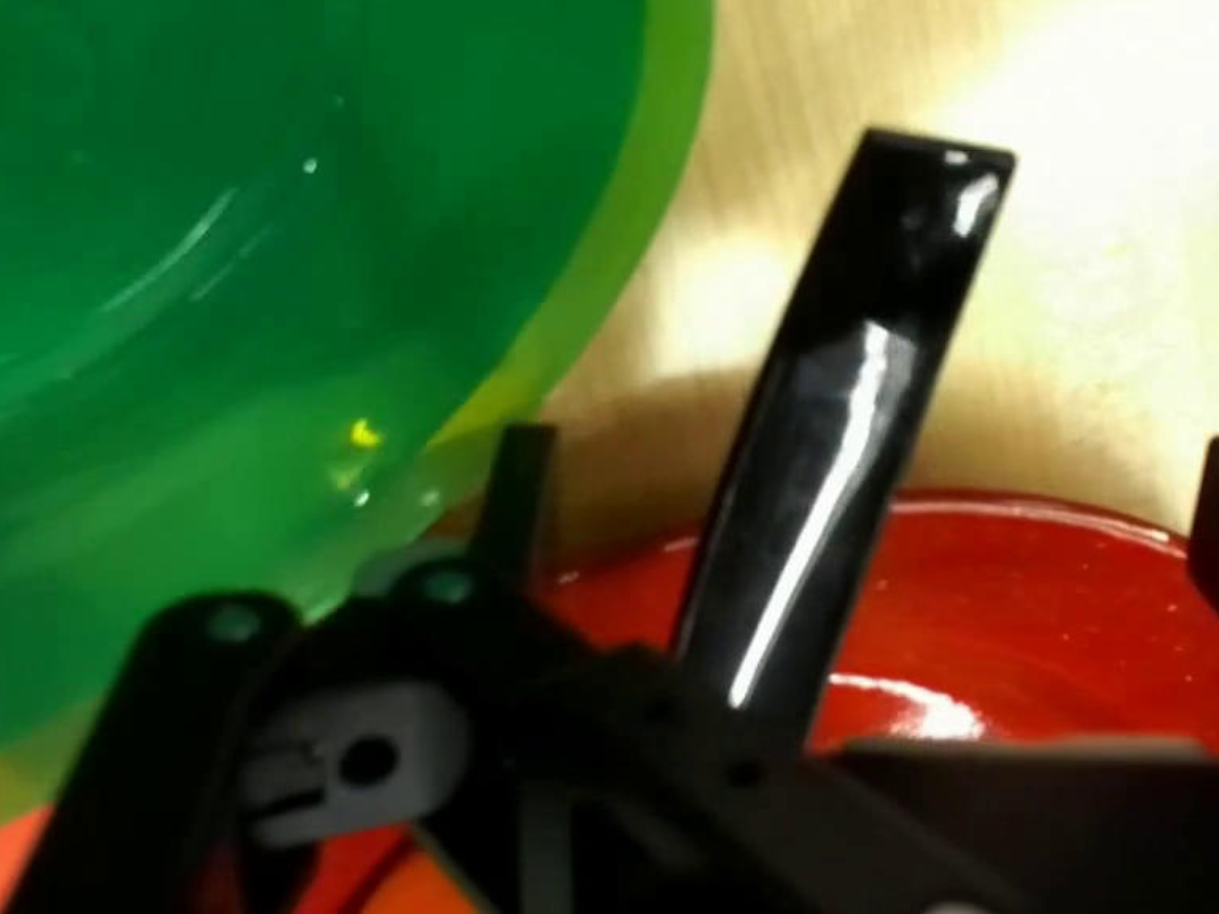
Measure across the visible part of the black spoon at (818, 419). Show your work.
True size: about 1.7 cm
Opposite edges: (752, 395), (911, 453)
Size in the image = sqrt((911 - 752)^2 + (453 - 395)^2) = 169 px
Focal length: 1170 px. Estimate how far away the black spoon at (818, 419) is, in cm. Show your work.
Distance = focal length * true size / size in the image = 1170 * 1.7 / 169 = 11.8 cm
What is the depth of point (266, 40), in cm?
14.8
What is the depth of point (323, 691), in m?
0.107
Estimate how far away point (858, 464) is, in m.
0.118
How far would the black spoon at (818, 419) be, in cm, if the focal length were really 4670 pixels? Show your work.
Distance = focal length * true size / size in the image = 4670 * 1.7 / 169 = 47.0 cm
